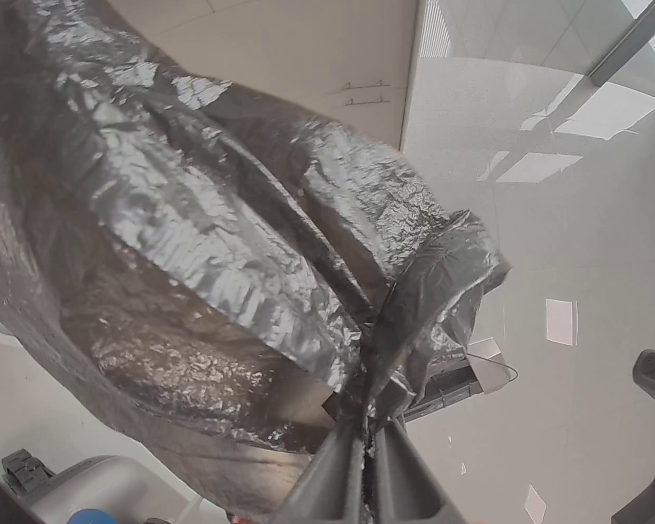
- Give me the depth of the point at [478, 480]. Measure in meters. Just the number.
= 0.940
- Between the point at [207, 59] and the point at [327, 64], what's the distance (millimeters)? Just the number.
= 322
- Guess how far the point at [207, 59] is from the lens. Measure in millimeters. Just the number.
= 611
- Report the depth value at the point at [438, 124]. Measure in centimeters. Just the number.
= 113.6
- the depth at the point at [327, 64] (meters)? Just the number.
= 0.661
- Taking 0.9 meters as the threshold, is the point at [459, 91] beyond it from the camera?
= yep
